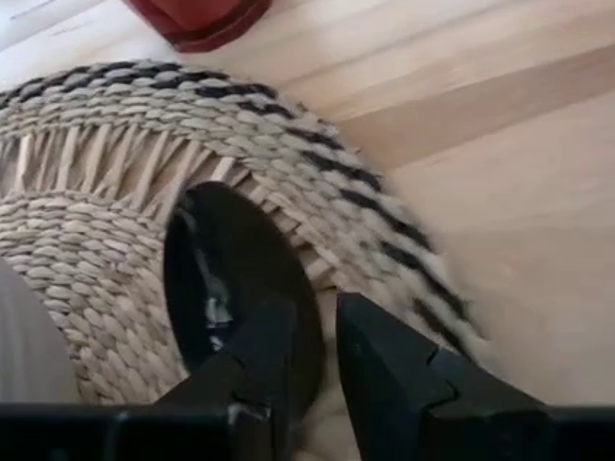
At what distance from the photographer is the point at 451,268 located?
4.90 inches

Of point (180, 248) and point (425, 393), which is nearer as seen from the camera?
point (425, 393)

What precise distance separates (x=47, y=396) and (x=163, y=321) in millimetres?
50

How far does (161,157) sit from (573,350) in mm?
147

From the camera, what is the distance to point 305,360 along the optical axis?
0.118 metres

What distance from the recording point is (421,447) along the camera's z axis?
0.207 ft

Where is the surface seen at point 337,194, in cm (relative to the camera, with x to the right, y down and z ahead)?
(0.9, -1.1, 14.2)

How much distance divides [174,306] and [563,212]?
10.3cm

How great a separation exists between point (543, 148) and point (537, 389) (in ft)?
0.206

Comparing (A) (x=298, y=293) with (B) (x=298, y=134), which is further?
(B) (x=298, y=134)

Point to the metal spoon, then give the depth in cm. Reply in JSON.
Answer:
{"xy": [232, 287], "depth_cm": 11.4}

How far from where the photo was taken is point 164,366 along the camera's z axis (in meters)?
0.143

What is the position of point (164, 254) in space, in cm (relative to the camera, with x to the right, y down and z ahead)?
(-4.1, 0.7, 13.1)

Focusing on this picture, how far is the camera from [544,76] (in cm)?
13.8

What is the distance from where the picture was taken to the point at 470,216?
5.14 inches

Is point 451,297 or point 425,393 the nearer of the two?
point 425,393

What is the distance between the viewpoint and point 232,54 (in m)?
0.195

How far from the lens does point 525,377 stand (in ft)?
0.361
